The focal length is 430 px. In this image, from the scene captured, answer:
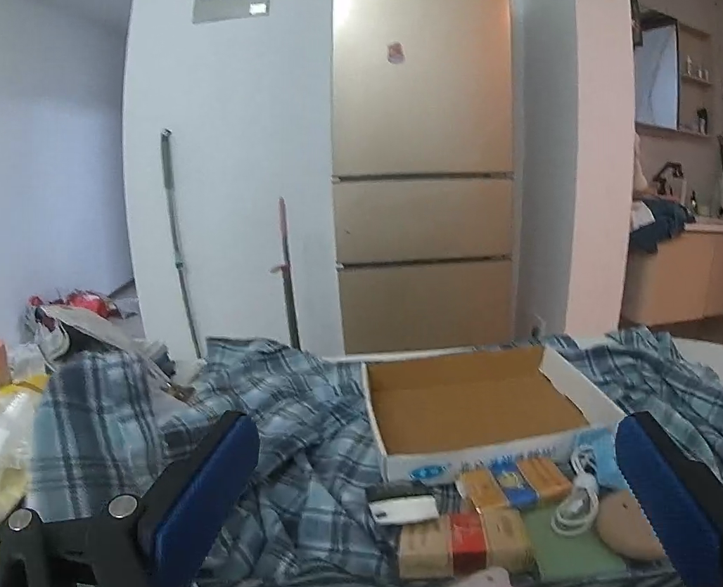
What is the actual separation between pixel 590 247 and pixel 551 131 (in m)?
0.463

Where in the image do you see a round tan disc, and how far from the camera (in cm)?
(624, 525), 24.8 cm

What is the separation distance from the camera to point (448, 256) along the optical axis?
4.126ft

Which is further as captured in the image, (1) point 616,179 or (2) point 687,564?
(1) point 616,179

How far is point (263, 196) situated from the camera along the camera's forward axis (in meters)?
1.695

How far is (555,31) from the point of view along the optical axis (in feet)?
4.121

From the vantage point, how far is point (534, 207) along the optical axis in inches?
63.37

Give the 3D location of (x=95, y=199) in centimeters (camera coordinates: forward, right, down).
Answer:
(303.8, -224.7, -74.8)

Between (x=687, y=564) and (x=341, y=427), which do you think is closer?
(x=687, y=564)

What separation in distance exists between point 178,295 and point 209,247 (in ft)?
0.884

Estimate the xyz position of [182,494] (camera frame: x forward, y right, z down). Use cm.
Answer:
(7.7, -3.8, 4.0)

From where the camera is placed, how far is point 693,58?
4.849ft

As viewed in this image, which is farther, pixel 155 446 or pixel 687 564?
pixel 155 446

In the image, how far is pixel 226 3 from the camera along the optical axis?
4.728 feet

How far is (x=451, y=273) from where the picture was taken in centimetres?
127.1

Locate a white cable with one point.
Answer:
(574, 506)

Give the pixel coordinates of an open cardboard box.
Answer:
(474, 405)

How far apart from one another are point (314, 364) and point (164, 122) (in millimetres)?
1490

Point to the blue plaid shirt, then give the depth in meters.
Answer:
[291, 447], 0.394 meters

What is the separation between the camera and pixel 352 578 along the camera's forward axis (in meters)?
0.232

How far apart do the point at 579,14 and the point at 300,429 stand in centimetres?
148.6
